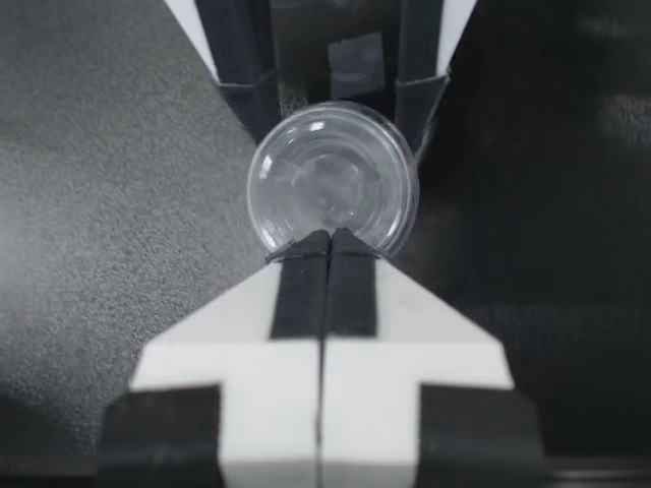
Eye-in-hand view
viewer distance to point (246, 209) (centimeters):
21.5
point (68, 248) compared to point (613, 424), nearer:
point (613, 424)
point (383, 80) camera range (centimeters):
21.0
larger camera distance point (508, 51) or point (637, 272):
point (508, 51)
